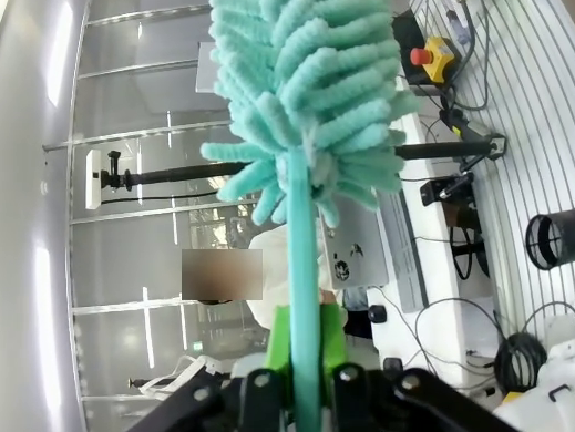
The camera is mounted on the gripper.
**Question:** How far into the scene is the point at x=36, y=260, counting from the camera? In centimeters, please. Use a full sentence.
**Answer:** From the lens, the point at x=36, y=260 is about 222 centimeters away.

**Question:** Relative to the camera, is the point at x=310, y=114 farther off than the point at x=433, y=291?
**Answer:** No.

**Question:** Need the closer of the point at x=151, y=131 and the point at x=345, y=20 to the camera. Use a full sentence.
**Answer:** From the camera's viewpoint, the closer of the point at x=151, y=131 and the point at x=345, y=20 is the point at x=345, y=20.

